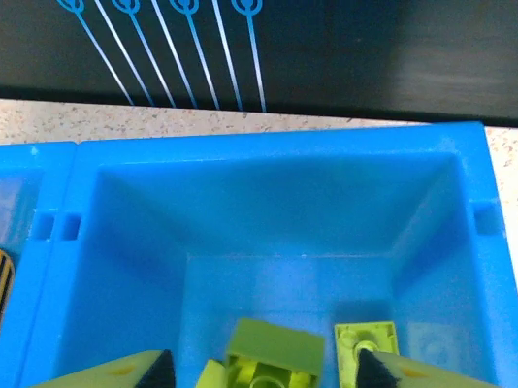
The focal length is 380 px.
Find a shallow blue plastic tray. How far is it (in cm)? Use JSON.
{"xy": [315, 230], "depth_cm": 19.4}
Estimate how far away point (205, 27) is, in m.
0.23
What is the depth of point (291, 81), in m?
0.26
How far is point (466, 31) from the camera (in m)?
0.20
